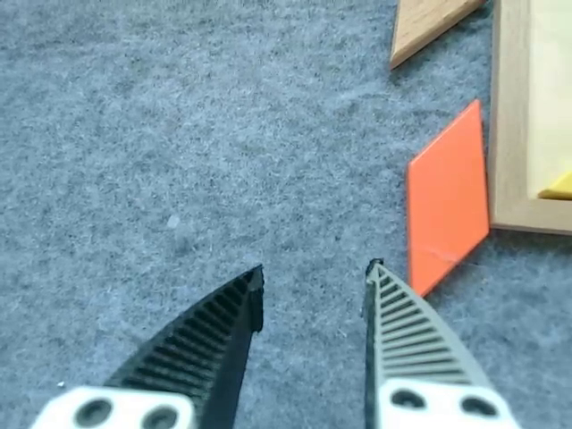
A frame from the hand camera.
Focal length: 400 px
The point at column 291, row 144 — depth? approximately 0.157 m
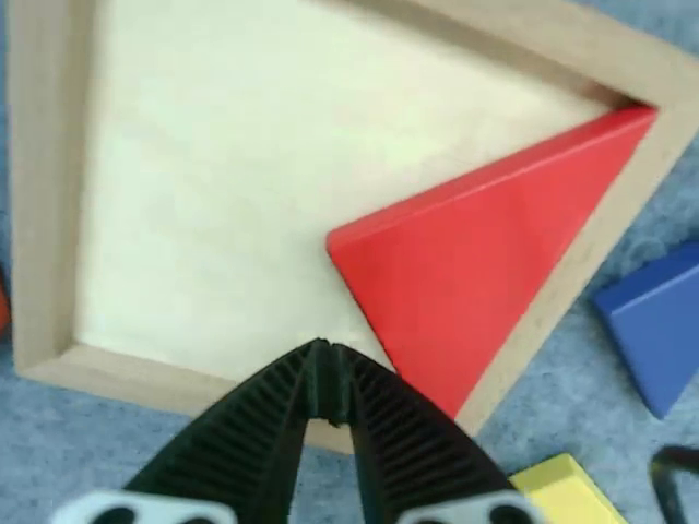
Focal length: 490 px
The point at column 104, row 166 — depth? approximately 0.107 m
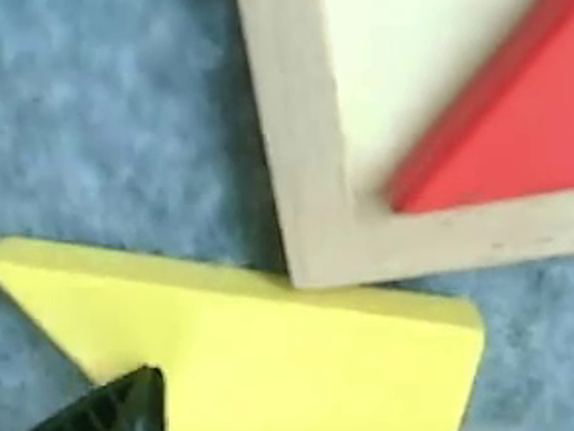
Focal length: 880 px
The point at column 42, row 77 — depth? approximately 0.114 m
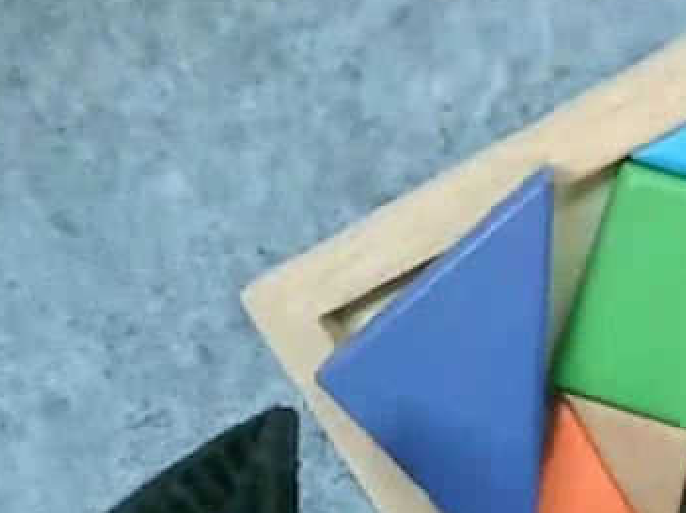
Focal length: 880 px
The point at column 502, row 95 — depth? approximately 0.132 m
